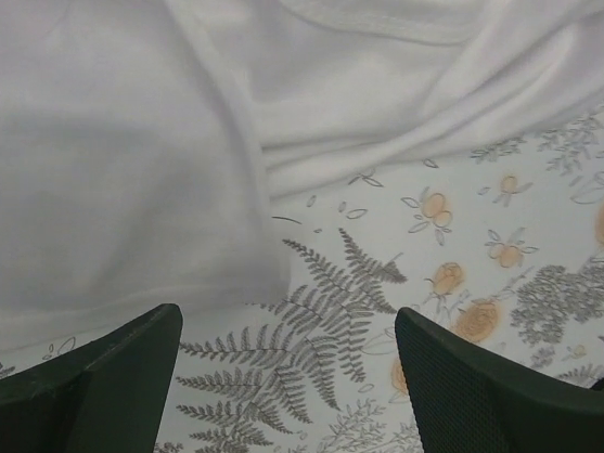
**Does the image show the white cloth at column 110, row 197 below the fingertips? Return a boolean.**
False

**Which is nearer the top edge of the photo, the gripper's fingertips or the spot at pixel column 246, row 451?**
The gripper's fingertips

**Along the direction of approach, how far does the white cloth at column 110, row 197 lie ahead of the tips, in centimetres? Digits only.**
5.0

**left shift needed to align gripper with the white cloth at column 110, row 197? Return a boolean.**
True

